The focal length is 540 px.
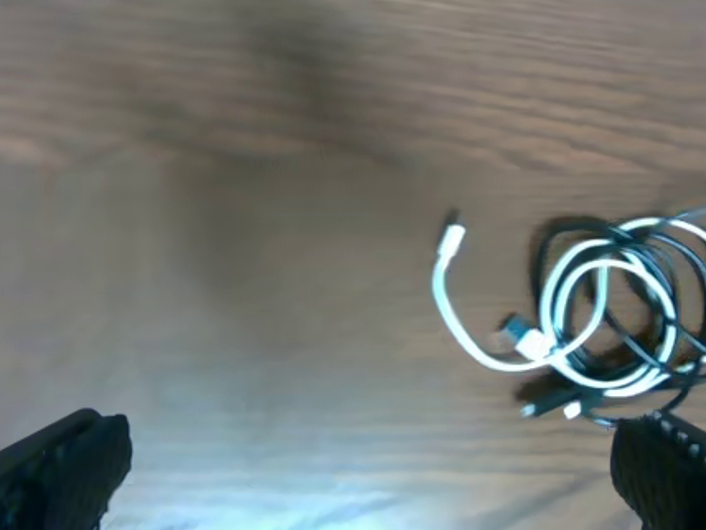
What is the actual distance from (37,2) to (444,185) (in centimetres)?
24.6

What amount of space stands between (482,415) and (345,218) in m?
0.133

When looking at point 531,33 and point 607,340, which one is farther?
point 531,33

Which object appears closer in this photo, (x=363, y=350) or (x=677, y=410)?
(x=363, y=350)

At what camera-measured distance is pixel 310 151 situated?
11.95 inches

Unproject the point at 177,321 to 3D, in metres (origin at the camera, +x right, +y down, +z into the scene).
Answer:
(-0.090, 0.029, 0.279)

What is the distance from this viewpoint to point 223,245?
28.9cm

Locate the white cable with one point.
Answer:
(449, 316)

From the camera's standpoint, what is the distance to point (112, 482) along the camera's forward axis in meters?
0.091

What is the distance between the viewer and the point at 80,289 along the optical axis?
0.274 m

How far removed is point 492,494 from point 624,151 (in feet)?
0.743

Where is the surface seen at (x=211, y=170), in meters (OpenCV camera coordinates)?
(-0.076, -0.051, 0.293)

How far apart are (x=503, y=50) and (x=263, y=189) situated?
0.581ft

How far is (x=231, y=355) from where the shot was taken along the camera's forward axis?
28.1cm

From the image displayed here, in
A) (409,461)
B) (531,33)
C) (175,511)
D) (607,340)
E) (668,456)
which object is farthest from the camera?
(531,33)

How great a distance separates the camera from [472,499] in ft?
0.951

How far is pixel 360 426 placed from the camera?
11.26 inches

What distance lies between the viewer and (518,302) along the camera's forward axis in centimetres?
31.0
